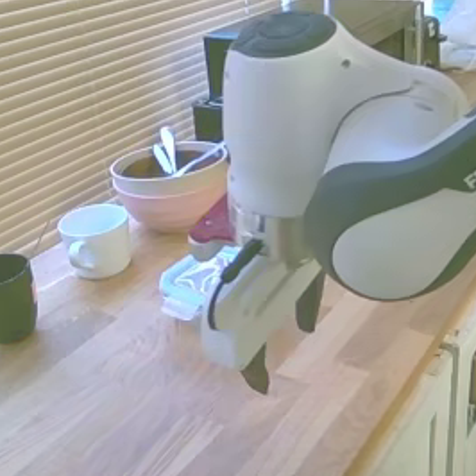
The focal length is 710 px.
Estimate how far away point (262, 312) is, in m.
0.57
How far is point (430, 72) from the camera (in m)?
0.49
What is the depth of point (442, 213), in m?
0.39
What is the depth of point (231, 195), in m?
0.54
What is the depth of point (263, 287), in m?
0.55
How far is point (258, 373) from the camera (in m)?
0.64
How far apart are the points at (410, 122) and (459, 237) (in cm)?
8.5
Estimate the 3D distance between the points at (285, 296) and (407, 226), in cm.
22.4
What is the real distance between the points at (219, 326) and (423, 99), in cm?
22.9
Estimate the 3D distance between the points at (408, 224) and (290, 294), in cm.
23.2
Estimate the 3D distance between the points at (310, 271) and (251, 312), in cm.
10.0
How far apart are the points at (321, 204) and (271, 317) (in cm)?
19.4
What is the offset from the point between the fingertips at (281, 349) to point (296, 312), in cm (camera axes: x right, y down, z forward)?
1.4, -3.4, 2.1
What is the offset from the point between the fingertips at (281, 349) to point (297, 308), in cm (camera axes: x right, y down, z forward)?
1.6, -3.9, 1.6
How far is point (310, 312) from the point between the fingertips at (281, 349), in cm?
4.7
